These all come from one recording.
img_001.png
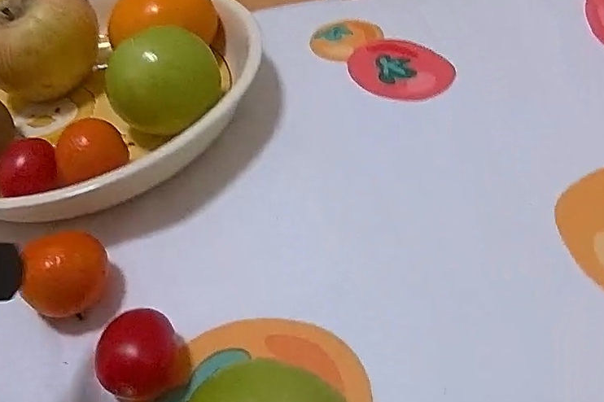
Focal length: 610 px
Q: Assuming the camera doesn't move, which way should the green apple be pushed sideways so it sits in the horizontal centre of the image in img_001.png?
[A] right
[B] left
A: A
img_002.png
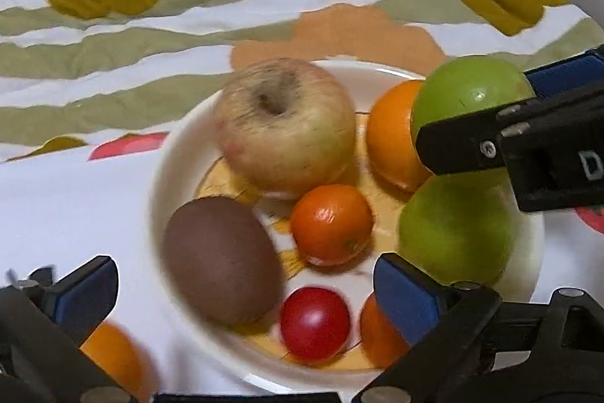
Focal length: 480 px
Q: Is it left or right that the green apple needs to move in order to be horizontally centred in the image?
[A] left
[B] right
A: A
